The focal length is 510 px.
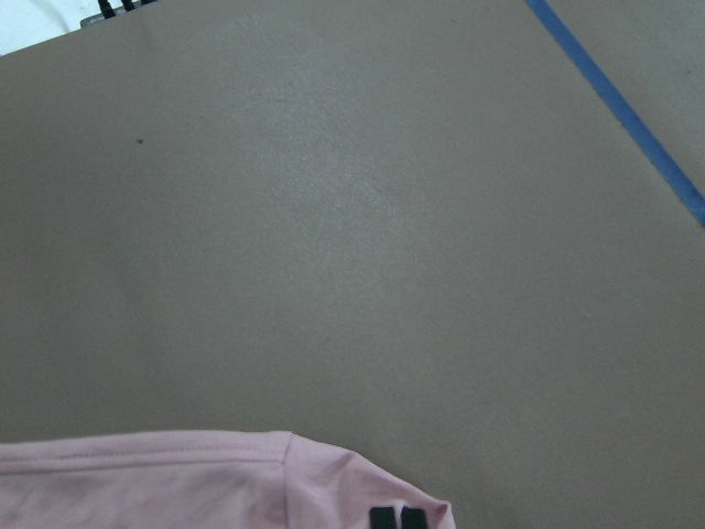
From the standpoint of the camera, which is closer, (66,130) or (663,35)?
(66,130)

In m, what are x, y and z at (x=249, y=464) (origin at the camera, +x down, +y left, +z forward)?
(0.074, 0.038, 0.186)

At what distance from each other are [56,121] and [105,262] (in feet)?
0.26

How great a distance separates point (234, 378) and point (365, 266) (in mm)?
71

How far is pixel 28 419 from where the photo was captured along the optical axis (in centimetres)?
19.2

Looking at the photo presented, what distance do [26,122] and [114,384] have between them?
137 mm

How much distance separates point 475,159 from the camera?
0.24 m

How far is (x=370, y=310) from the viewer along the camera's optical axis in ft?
0.70

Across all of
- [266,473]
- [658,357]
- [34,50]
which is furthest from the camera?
[34,50]

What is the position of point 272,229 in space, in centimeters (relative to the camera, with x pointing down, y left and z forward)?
(-1.5, 3.6, 22.5)

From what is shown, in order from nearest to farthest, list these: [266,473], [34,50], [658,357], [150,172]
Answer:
[266,473], [658,357], [150,172], [34,50]

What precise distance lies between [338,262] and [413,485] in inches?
3.64

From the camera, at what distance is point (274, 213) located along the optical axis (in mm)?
227

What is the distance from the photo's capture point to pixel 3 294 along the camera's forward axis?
21.1 cm

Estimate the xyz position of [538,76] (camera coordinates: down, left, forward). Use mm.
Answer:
(-94, -93, 258)

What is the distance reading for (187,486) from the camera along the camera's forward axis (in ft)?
0.60

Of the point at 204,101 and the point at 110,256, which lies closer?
the point at 110,256

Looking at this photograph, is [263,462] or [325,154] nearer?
[263,462]

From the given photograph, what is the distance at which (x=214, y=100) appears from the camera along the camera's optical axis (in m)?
0.25

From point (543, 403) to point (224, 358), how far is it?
12.7 centimetres

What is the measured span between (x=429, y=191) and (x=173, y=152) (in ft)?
0.39

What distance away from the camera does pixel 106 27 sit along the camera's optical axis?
264 mm

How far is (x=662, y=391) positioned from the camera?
0.20 metres
